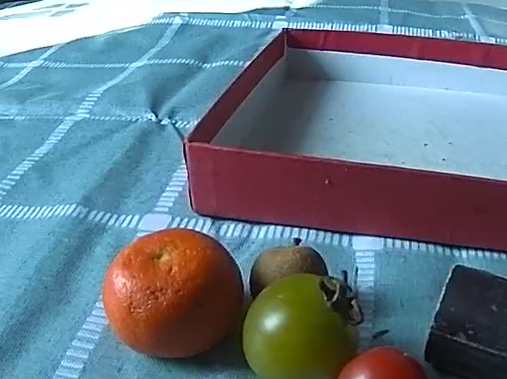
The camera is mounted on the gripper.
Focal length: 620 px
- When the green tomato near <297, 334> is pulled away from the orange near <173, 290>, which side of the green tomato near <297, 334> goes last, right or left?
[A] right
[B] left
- [B]
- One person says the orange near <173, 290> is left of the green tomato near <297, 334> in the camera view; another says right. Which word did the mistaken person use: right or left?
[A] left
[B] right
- [B]
